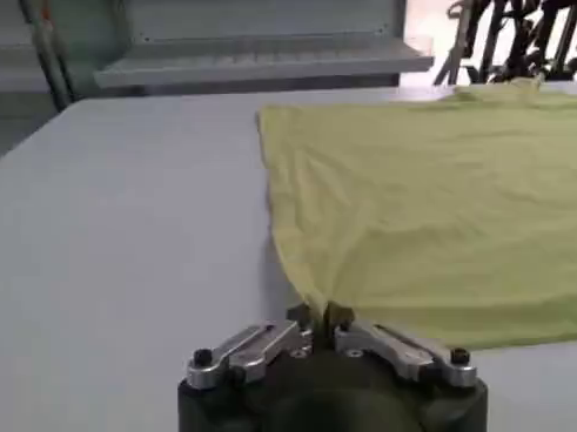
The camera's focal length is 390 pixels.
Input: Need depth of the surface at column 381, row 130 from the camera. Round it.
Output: ~45 cm
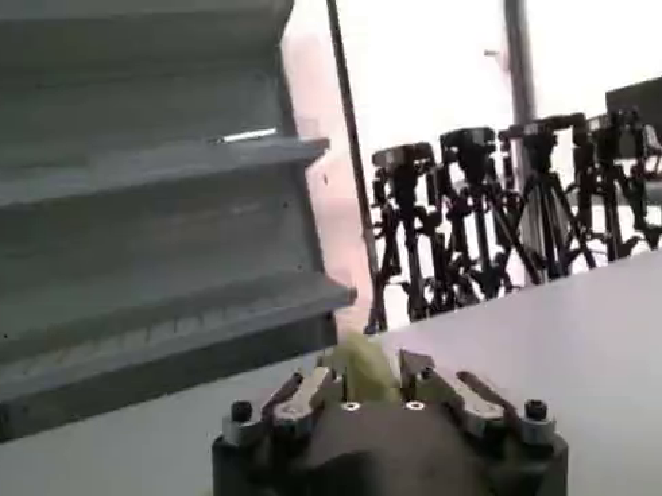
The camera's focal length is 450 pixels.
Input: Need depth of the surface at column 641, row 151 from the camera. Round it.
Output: ~134 cm
